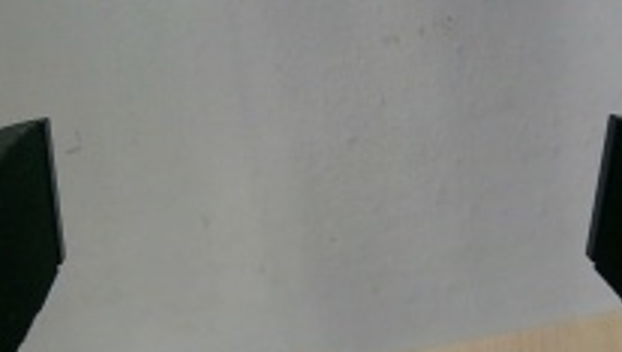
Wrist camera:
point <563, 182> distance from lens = 0.241 m
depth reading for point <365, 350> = 0.253 m
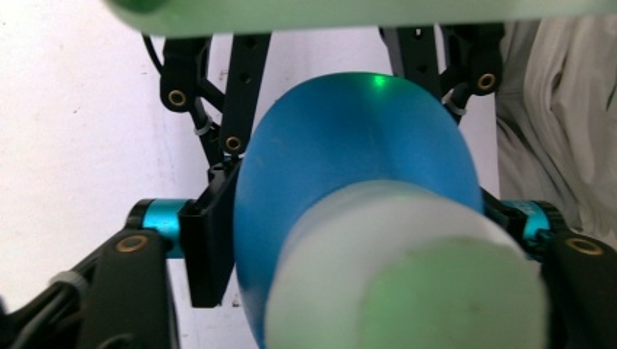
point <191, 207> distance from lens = 0.091 m
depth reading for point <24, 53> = 0.274 m
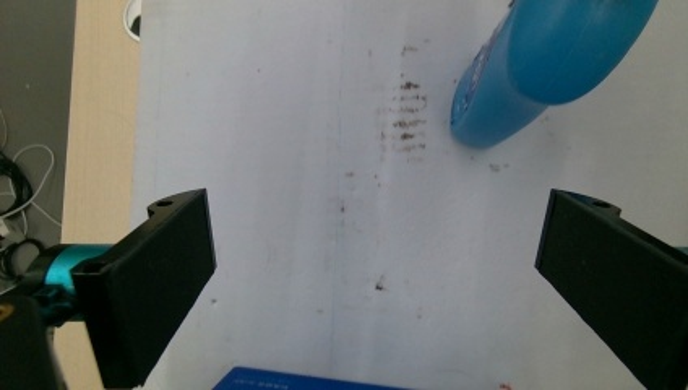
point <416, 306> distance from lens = 0.309 m
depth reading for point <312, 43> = 0.326 m
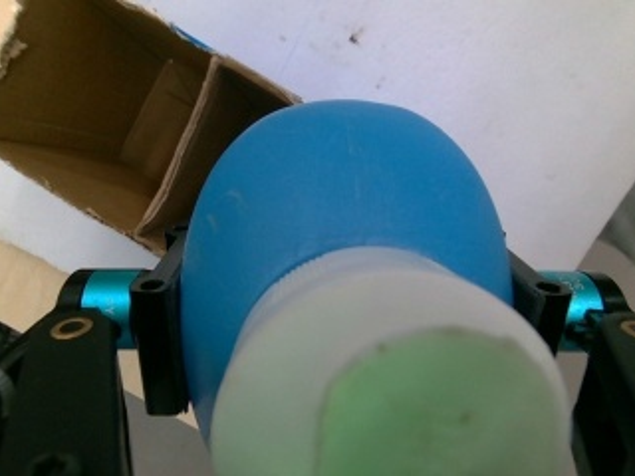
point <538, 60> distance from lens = 0.355 m
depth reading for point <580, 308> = 0.092 m
